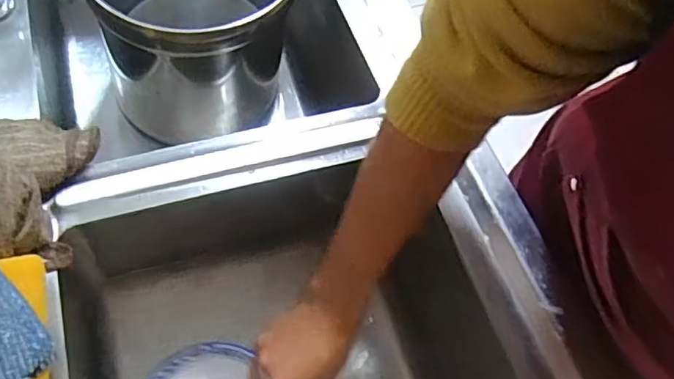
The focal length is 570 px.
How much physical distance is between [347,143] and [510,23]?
0.23m

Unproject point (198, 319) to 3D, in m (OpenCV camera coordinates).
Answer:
(-0.147, 0.137, 0.610)

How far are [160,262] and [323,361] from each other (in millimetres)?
208

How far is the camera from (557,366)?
67.2cm

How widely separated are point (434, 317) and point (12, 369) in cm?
41.4

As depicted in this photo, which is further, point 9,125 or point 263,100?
point 263,100

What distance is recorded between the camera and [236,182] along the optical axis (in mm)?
476

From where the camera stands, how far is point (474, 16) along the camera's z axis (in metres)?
0.31

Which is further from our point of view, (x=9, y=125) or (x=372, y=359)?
(x=372, y=359)

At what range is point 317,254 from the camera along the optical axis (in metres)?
0.66

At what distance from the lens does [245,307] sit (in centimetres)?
63.1

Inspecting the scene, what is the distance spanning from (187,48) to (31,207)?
21.6 centimetres

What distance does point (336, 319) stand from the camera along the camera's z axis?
1.595ft

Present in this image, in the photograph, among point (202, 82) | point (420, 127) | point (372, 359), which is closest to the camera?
point (420, 127)

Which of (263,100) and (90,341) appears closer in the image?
(90,341)

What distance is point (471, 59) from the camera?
0.33m

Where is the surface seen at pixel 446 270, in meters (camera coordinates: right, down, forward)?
(0.109, 0.081, 0.636)

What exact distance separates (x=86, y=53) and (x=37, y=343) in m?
0.50

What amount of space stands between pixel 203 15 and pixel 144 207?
1.097 ft

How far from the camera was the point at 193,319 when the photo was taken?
607 mm

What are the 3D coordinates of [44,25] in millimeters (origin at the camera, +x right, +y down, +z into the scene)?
(-380, -213, 683)

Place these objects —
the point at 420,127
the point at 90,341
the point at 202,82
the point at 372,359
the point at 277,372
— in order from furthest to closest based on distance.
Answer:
the point at 202,82 → the point at 372,359 → the point at 90,341 → the point at 277,372 → the point at 420,127

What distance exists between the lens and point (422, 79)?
0.39m
